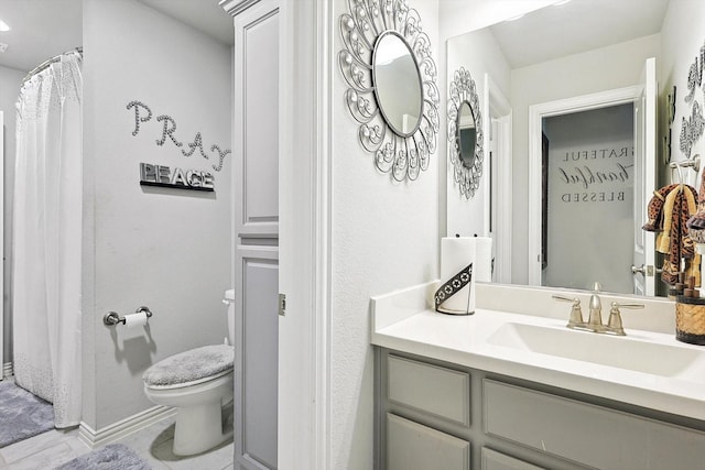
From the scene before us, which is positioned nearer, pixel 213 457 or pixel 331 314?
pixel 331 314

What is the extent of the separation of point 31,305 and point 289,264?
235cm

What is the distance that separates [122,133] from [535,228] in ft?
7.00

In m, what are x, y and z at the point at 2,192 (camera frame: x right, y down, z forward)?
(-2.64, -0.32, 2.60)

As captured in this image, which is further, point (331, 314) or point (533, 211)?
point (533, 211)

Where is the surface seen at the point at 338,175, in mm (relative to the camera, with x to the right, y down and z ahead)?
(-39, -170, 984)

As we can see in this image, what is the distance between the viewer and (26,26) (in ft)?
7.08

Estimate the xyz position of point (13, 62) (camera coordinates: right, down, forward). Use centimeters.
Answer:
(-259, -132, 263)

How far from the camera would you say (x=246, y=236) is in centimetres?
142

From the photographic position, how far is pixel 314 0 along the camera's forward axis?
35.9 inches

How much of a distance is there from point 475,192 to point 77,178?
6.95 ft

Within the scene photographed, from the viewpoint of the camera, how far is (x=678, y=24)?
3.46 feet

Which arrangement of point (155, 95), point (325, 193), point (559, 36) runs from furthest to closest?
point (155, 95) > point (559, 36) > point (325, 193)

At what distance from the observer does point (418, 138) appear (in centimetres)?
134

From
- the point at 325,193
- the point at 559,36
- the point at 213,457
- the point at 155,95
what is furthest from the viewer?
the point at 155,95

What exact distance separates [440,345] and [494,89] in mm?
1083

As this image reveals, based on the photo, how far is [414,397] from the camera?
3.42 ft

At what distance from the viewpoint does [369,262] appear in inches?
43.4

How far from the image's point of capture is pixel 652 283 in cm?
111

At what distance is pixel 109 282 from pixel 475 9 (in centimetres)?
221

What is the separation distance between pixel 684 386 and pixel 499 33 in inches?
51.5

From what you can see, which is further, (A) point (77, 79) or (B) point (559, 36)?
(A) point (77, 79)

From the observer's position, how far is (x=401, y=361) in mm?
1076
